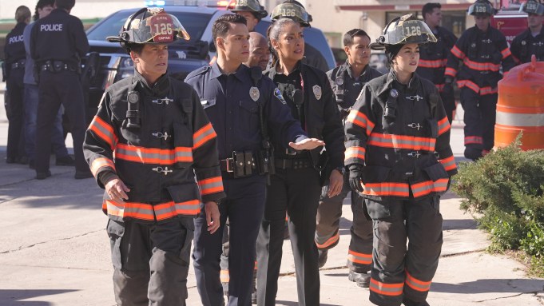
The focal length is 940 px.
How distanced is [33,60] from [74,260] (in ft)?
13.1

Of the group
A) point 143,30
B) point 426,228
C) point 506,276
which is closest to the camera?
point 143,30

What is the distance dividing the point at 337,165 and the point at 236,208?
717 mm

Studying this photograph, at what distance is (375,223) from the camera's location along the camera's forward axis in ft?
18.5

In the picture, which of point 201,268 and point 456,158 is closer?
point 201,268

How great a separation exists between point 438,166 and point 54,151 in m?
7.19

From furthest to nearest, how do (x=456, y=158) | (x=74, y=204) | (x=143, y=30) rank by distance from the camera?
1. (x=456, y=158)
2. (x=74, y=204)
3. (x=143, y=30)

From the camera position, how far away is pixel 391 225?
5523 millimetres

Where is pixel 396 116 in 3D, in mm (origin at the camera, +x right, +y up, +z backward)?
(728, 215, -5484)

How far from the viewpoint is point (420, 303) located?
5.57 m

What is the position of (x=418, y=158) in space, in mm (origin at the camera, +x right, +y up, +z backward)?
(865, -33, -5523)

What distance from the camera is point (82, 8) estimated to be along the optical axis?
107 ft

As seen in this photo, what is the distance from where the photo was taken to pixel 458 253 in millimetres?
7250

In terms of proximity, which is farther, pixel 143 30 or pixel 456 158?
pixel 456 158

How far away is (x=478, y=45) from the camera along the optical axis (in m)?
11.9

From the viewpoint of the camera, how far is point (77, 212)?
8.88 metres

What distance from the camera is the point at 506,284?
6.39 metres

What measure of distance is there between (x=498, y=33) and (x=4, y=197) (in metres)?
6.35

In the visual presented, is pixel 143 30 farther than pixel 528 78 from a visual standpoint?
No

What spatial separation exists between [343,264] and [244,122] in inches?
85.8

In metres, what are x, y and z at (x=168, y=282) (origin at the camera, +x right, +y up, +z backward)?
(-0.50, -0.62, -4.48)

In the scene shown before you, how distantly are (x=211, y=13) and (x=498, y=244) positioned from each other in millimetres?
5494

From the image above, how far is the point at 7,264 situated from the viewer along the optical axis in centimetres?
704
